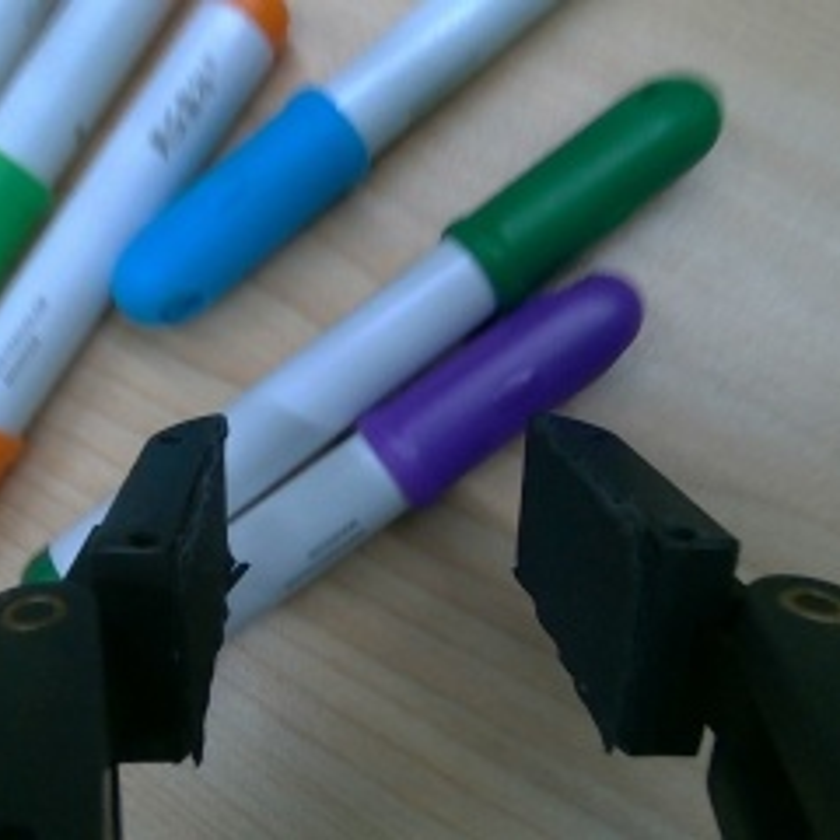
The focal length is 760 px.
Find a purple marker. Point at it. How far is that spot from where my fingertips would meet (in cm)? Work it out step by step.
Where the fingertips would meet: at (370, 464), depth ≈ 11.2 cm
Purple marker: at (544, 351), depth ≈ 11.6 cm
Ahead = object depth - fingertip depth = 11.6 - 11.2 = 0.4 cm
Right of the fingertips ≈ 2.7 cm
Down from the fingertips ≈ -1.7 cm
Distance = sqrt(ahead^2 + right^2 + down^2) = sqrt(0.4^2 + 2.7^2 + (-1.7)^2) = 3.2 cm
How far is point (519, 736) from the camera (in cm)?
12.2
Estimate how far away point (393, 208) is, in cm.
13.3
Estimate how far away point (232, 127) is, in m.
0.137
